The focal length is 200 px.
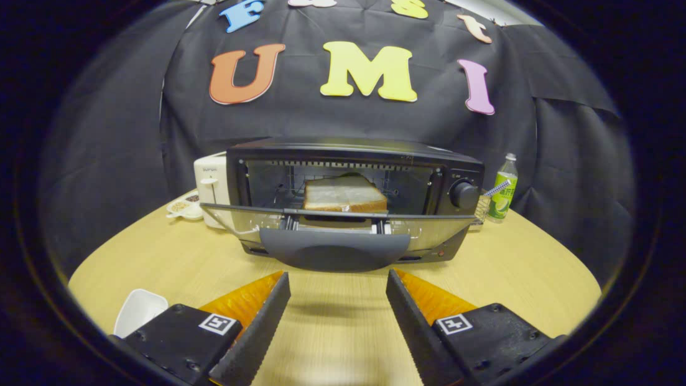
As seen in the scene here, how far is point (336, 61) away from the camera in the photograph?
60.4 centimetres

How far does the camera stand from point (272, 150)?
217mm

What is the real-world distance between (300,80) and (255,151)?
1.854 ft

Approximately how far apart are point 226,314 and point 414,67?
90.5 cm

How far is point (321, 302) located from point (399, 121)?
0.67 meters

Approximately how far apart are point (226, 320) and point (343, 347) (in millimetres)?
152

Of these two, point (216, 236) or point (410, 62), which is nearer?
point (216, 236)

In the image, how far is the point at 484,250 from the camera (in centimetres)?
32.4

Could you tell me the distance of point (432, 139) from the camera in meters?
0.67

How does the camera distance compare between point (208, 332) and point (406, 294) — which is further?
point (406, 294)

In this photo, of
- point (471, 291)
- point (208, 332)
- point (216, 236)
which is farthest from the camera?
point (216, 236)

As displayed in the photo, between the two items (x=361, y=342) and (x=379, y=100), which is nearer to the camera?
(x=361, y=342)

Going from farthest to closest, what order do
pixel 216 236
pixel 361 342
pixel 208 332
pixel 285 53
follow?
pixel 285 53 → pixel 216 236 → pixel 361 342 → pixel 208 332

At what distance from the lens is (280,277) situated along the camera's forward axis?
5.13 inches

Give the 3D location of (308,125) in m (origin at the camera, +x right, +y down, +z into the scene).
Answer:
(-0.114, -0.262, 0.648)

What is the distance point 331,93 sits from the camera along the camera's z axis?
62.9cm

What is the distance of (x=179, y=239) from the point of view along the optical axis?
0.30m

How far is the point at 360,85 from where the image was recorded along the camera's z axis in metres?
0.63

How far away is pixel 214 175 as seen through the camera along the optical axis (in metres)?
0.31

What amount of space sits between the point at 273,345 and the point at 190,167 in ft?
2.63

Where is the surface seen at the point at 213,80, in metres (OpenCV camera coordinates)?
(-0.507, -0.520, 0.562)

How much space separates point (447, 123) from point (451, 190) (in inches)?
22.85

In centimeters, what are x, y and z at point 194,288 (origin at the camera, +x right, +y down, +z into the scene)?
(-20.4, 14.8, 19.4)
